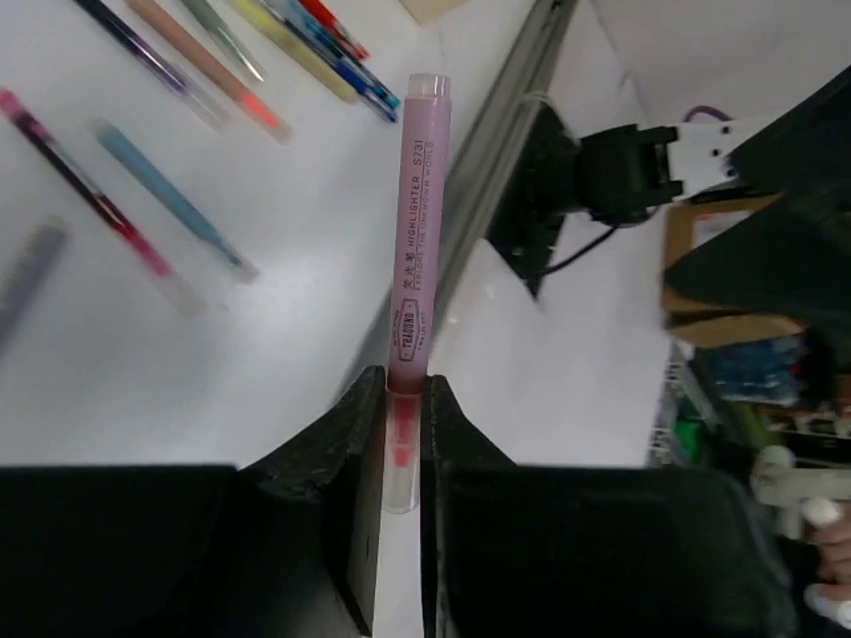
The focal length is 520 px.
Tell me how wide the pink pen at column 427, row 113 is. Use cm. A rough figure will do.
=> 1 cm.
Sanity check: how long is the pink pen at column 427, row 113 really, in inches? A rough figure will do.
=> 5 in.
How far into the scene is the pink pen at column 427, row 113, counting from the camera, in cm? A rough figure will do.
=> 12 cm.
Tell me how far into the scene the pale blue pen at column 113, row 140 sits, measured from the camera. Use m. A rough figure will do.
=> 0.28 m.
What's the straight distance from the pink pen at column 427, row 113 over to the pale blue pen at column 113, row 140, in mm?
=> 240 mm.
